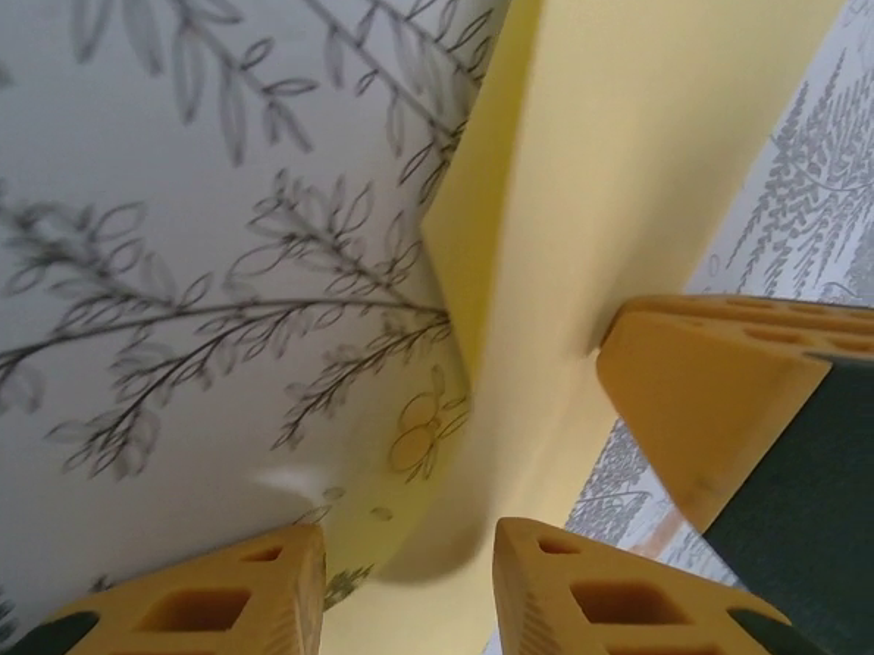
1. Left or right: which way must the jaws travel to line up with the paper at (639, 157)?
right
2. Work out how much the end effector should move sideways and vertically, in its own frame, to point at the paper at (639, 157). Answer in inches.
right by 1.7 inches / up by 2.2 inches
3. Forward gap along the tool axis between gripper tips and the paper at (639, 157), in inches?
1.6 inches
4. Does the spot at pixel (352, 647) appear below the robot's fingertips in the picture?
yes
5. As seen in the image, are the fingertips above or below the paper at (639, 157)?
below
